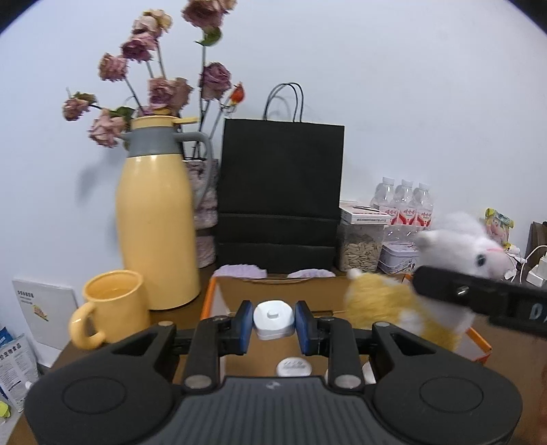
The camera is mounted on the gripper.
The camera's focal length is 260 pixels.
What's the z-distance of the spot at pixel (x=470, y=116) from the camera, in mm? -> about 560 millimeters
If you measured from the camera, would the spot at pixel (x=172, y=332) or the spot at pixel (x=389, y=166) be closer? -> the spot at pixel (x=172, y=332)
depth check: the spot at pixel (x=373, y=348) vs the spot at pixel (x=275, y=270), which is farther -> the spot at pixel (x=275, y=270)
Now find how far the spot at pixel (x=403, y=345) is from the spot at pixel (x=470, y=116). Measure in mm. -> about 897 millimeters
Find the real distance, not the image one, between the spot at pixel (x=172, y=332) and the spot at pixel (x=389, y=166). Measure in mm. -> about 678 millimeters
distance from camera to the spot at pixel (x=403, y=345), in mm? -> about 81 millimeters
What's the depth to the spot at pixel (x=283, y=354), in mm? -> about 315 millimeters
